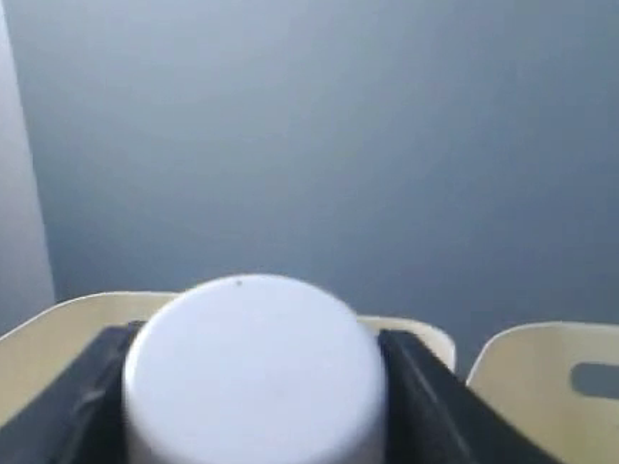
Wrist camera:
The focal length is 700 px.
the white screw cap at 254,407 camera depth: 94 mm
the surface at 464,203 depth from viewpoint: 830 mm
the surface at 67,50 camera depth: 976 mm
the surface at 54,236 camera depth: 1106 mm
